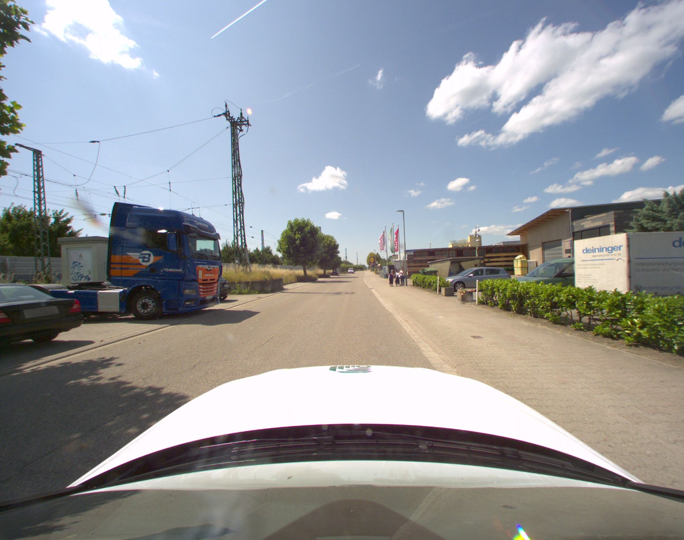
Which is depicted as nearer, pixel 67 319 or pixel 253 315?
pixel 67 319

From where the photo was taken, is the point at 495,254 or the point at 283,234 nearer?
the point at 283,234

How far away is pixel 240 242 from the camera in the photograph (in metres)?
20.3

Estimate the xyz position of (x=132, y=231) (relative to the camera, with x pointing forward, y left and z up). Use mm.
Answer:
(8455, 7084, 1191)

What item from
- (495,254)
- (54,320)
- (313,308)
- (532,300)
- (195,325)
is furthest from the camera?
(495,254)

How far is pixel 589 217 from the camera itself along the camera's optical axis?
32.2 m

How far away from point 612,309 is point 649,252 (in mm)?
2186

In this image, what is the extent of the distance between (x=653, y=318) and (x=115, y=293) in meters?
13.2

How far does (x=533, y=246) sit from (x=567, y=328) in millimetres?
50019

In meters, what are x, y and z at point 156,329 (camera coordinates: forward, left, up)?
(7.10, 5.28, -1.66)

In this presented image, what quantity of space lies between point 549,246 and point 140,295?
173 ft

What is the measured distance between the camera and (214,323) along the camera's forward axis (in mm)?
7893

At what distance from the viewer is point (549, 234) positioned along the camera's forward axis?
41320mm

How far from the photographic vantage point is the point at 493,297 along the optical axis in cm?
977

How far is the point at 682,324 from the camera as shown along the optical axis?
3.96m

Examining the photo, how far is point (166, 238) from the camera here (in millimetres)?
8165

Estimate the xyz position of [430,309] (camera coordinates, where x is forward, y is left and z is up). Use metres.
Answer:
(9.29, -3.02, -1.46)

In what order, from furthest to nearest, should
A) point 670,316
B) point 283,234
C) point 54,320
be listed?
point 283,234
point 54,320
point 670,316

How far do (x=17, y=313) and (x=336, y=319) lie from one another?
6.76 metres

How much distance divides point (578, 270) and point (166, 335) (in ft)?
35.9

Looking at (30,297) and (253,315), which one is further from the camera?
(253,315)

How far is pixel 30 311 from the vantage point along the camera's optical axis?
5.05 m

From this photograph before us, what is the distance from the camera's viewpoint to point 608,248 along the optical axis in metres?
6.08
